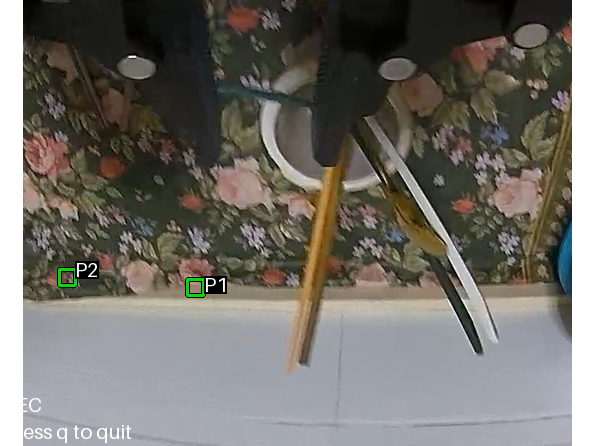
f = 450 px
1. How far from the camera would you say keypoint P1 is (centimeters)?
The estimated depth of keypoint P1 from the camera is 48.5 centimetres.
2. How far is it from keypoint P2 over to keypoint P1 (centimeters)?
Taking depth into account, keypoint P2 and keypoint P1 are 15.4 centimetres apart.
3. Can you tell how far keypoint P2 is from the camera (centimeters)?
The scene depth at keypoint P2 is 46.7 centimetres.
